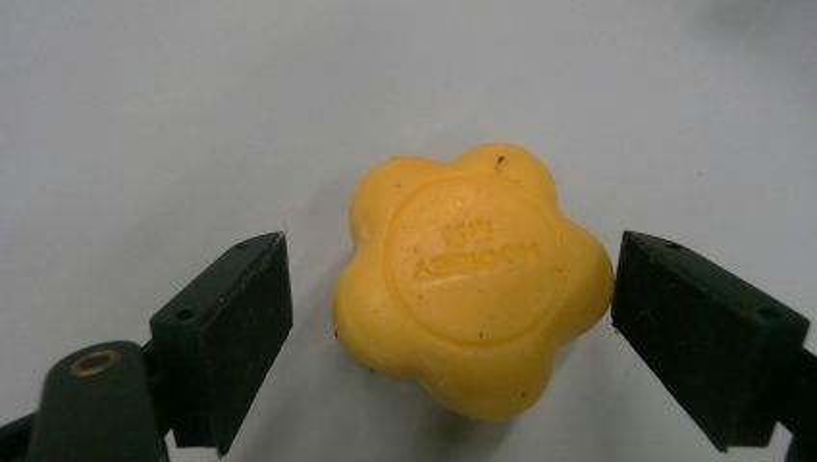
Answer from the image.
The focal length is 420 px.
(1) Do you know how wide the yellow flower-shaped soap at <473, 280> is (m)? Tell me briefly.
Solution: Maybe 0.058 m.
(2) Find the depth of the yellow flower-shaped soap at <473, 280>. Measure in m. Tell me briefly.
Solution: 0.088 m, roughly.
